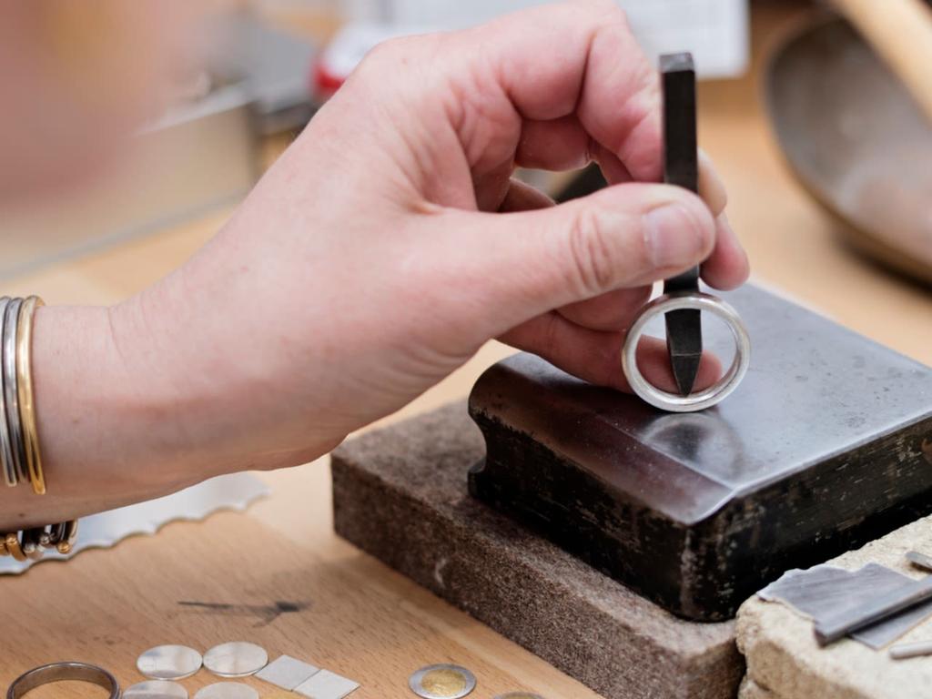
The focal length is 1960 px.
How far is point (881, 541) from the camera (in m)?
0.399
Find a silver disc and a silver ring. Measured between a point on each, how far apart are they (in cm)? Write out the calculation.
Silver disc: at (168, 662), depth ~ 40.5 cm
Silver ring: at (700, 395), depth ~ 40.4 cm
Offset across the image ~ 12.3 cm
Depth offset = 40.5 - 40.4 = 0.1 cm
Distance = sqrt(offset across the image**2 + depth offset**2) = sqrt(12.3**2 + 0.1**2) = 12.3 cm
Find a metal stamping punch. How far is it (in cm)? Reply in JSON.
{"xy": [686, 282], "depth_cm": 39.9}
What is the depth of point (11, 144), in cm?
27.1
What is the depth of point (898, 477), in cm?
40.4
